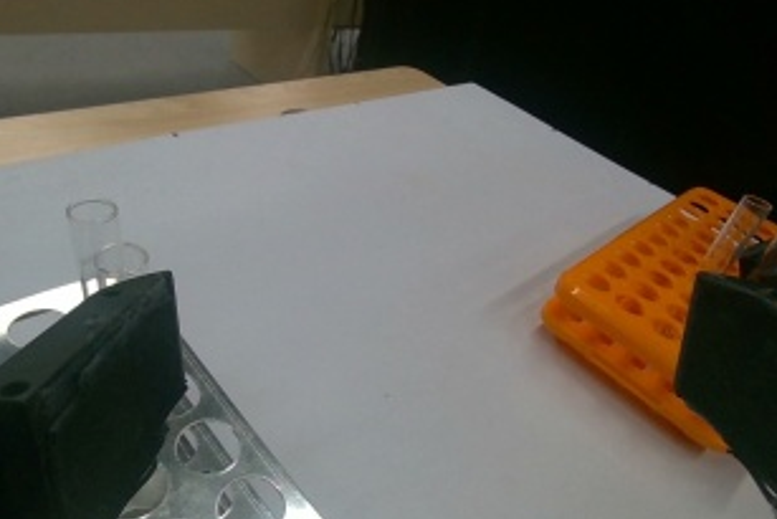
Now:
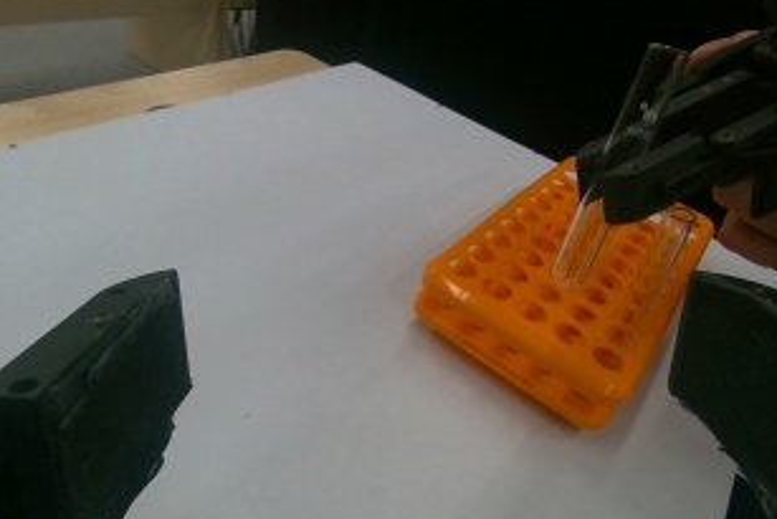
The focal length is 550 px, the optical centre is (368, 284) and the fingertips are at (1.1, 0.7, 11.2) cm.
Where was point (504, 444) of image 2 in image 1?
[628, 454]
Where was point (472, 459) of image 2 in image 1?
[596, 464]
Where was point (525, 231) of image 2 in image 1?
[653, 254]
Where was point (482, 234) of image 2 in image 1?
[612, 251]
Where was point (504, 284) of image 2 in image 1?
[636, 300]
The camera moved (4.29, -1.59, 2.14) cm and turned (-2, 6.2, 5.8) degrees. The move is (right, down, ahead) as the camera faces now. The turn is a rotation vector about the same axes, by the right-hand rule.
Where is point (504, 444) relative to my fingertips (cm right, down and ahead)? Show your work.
In image 1: (628, 454)
Lens distortion: small
With the camera's turn undone = (628, 454) rotated by (2, -6.2, -5.8) degrees = (570, 403)
Disparity in x = 570 - 504 = 66 px
Pixels from centre = 570 - 368 = 202 px
Depth = (focal length * move right - pixels from centre * move ahead) / disparity = (550 * 4.29 - 202 * 2.14) / 66 = (2359.5 - 432.28) / 66 = 1927.22 / 66 = 29.2 cm
Right of the camera = (x - centre x) * depth / focal length = (504 - 368) * 29.2 / 550 = 7.2 cm
Down from the camera = (y - centre y) * depth / focal length = (444 - 284) * 29.2 / 550 = 8.5 cm
From the fingertips = (right, down, depth) - fingertips = (7.2, 8.5, 29.2) - (1.1, 0.7, 11.2) = (6.1, 7.8, 18.0) cm
If I closed now, would that point be between the fingertips? no
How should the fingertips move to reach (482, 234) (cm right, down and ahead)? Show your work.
In image 1: (612, 251)
Lens distortion: small
With the camera's turn undone = (612, 251) rotated by (2, -6.2, -5.8) degrees = (539, 213)
Disparity in x = 539 - 482 = 57 px
Pixels from centre = 539 - 368 = 171 px
Depth = (focal length * move right - pixels from centre * move ahead) / disparity = (550 * 4.29 - 171 * 2.14) / 57 = (2359.5 - 365.94) / 57 = 1993.56 / 57 = 35.0 cm
Right of the camera = (x - centre x) * depth / focal length = (482 - 368) * 35.0 / 550 = 7.3 cm
Down from the camera = (y - centre y) * depth / focal length = (234 - 284) * 35.0 / 550 = -3.2 cm
From the fingertips = (right, down, depth) - fingertips = (7.3, -3.2, 35.0) - (1.1, 0.7, 11.2) = (6.2, -3.9, 23.8) cm
If I closed now, would that point be between the fingertips? no
